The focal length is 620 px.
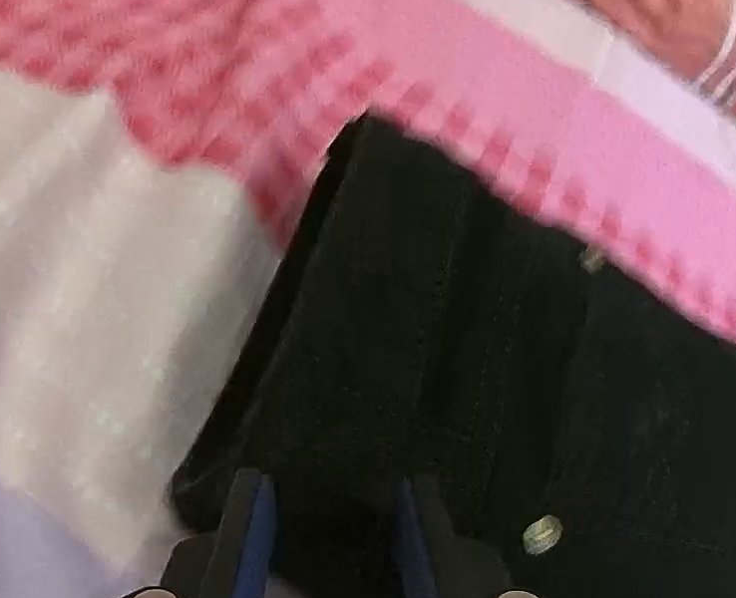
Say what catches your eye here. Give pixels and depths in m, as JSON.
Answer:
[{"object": "metal button", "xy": [544, 533], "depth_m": 0.175}]

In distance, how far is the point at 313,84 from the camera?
0.291 metres

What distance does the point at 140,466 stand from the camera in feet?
0.558

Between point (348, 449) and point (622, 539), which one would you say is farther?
point (622, 539)

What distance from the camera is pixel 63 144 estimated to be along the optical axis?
0.206 meters

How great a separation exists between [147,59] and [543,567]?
263 mm

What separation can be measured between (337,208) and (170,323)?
6.6cm

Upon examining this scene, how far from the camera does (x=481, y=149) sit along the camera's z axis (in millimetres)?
319

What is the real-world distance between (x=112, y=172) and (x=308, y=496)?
151mm

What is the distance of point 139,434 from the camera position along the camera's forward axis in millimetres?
175

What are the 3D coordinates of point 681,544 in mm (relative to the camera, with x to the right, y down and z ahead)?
(120, 91, 199)

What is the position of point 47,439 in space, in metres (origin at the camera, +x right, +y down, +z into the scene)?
(-0.095, 0.041, 0.163)

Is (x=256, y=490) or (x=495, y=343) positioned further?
(x=495, y=343)

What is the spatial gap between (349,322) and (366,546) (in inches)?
2.41

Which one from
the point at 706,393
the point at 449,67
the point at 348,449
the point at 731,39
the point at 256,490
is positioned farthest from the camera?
the point at 731,39

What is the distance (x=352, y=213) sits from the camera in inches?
7.40

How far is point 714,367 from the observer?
0.808 feet

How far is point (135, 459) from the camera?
0.171 meters
